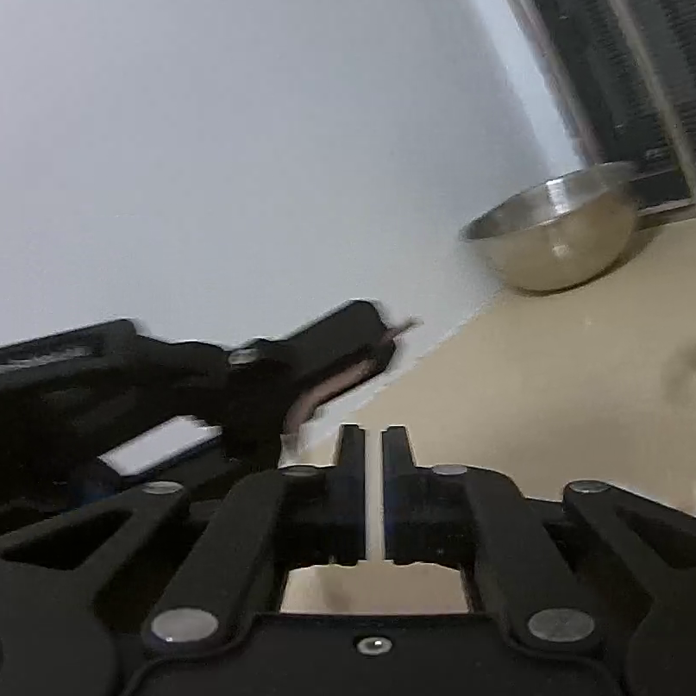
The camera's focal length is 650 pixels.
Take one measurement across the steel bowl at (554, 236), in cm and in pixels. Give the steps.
True size: about 19.6 cm
Edges: (488, 264), (635, 203)
Apparent size = sqrt((635 - 488)^2 + (264 - 203)^2) = 159 px
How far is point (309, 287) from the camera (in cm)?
68.5
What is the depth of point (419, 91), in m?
0.830
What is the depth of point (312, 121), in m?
0.714
